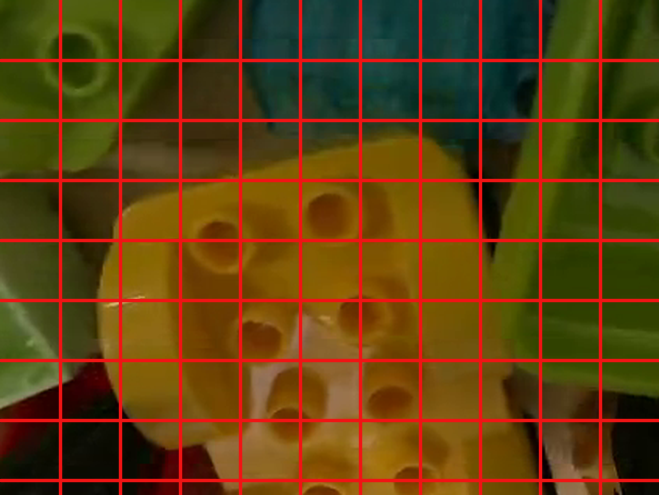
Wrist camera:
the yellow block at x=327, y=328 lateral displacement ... 7 mm left
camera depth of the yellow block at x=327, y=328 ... 81 mm
